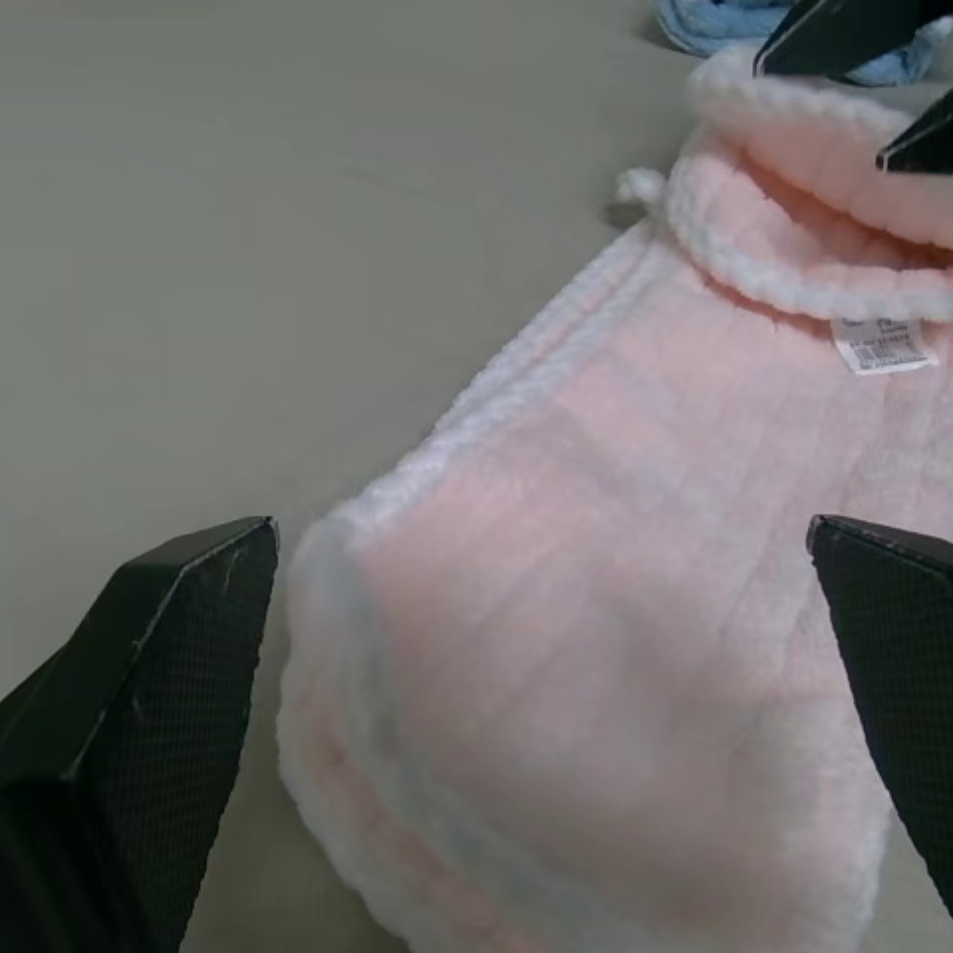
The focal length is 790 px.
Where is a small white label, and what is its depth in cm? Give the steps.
Position in the image: (882, 350)
Endpoints: (836, 346), (922, 346)
Span in pixels = 922 - 836 = 86 px
Physical span: about 2.5 cm
Distance from the camera = focal length * physical span / span in pixels = 790 * 2.5 / 86 = 23.0 cm
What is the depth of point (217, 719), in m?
0.08
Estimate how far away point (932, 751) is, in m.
0.08
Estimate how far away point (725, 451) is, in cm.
18.8
